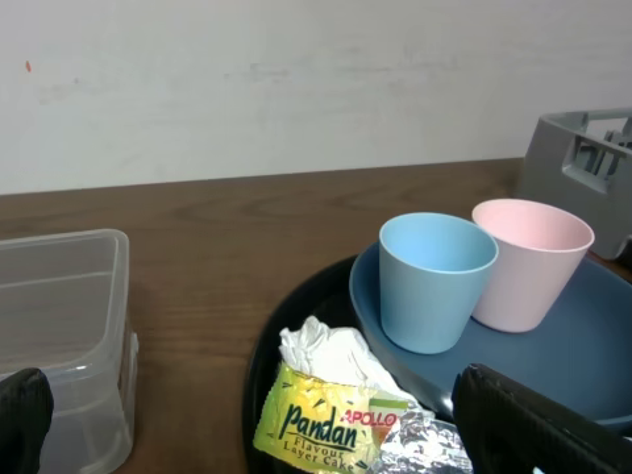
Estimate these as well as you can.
> The dark-blue plate at [590, 360] within 50 cm of the fingers' ends? (yes/no)
Yes
> Estimate depth: the white tissue at [327, 353]. (in cm) Use a full sentence.
From where the picture was taken, the white tissue at [327, 353] is about 27.3 cm away.
> Looking at the image, how far left or right of the fingertips is the white tissue at [327, 353]? (in cm) Use a full sentence.
The horizontal offset in the image from the tool tip to the white tissue at [327, 353] is 4.7 cm to the right.
